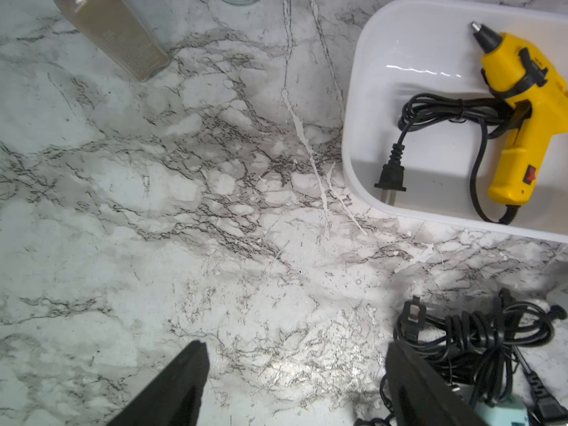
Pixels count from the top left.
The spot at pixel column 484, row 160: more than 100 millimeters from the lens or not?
Yep.
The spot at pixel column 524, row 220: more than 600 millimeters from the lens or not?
Nope.
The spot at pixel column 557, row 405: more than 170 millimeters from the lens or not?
Yep.
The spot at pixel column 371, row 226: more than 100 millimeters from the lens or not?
Yep.
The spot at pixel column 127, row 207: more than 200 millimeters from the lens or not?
Yep.
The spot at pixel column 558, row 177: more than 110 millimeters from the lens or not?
Yep.
